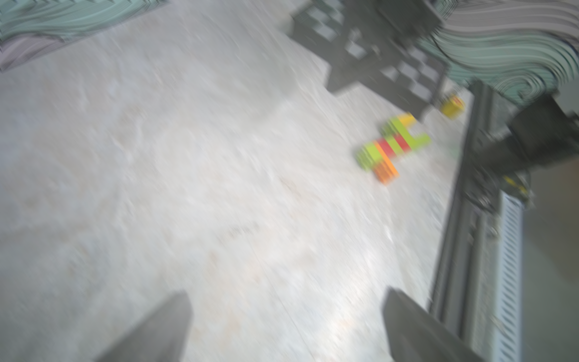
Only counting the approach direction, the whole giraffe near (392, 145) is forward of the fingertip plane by 281 millimetres.
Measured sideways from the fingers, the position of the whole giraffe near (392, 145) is 186 millimetres right.
